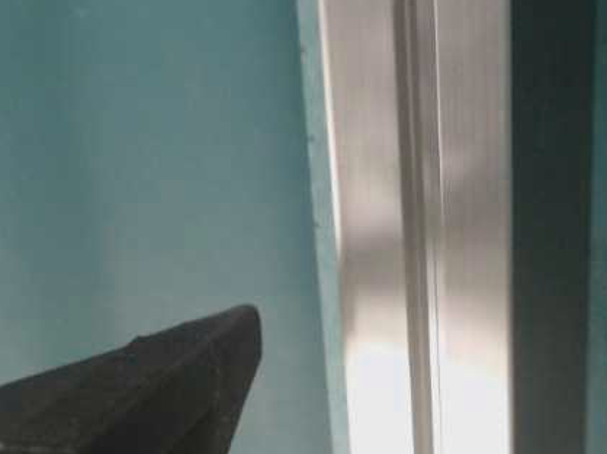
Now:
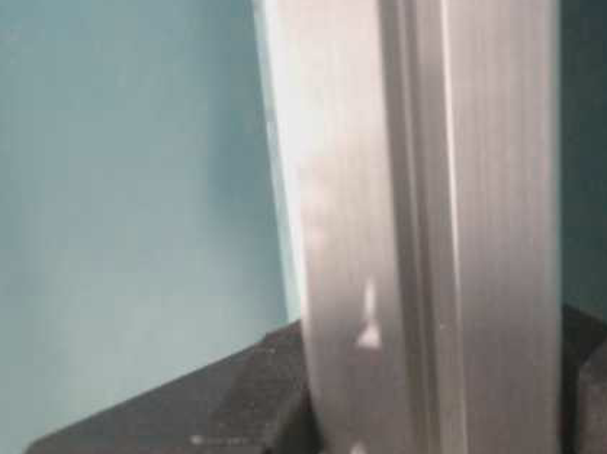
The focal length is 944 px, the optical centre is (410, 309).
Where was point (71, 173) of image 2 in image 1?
[141, 202]
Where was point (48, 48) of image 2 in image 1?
[128, 95]
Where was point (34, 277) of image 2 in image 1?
[101, 291]
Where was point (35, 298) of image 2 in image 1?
[101, 309]
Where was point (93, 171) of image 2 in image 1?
[160, 201]
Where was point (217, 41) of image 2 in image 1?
[273, 93]
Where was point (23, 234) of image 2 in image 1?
[95, 253]
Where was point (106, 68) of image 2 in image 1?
[177, 114]
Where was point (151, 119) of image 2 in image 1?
[213, 158]
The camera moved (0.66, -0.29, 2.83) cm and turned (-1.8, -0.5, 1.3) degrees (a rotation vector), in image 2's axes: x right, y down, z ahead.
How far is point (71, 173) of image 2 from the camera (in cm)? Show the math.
Same point in image 1: (141, 202)
Lens distortion: small
With the camera's turn undone = (141, 202) rotated by (1.8, 0.5, -1.3) degrees = (146, 178)
Disparity in x = 146 - 71 = 75 px
Pixels from centre = 146 - 410 = -264 px
Depth = (focal length * move right - pixels from centre * move ahead) / disparity = (944 * 0.66 - (-264) * 2.83) / 75 = (623.04 - (-747.12)) / 75 = 1370.16 / 75 = 18.3 cm
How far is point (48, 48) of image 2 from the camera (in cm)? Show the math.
Same point in image 1: (128, 95)
Lens distortion: small
With the camera's turn undone = (128, 95) rotated by (1.8, 0.5, -1.3) degrees = (130, 71)
Disparity in x = 130 - 48 = 82 px
Pixels from centre = 130 - 410 = -280 px
Depth = (focal length * move right - pixels from centre * move ahead) / disparity = (944 * 0.66 - (-280) * 2.83) / 82 = (623.04 - (-792.4)) / 82 = 1415.44 / 82 = 17.3 cm
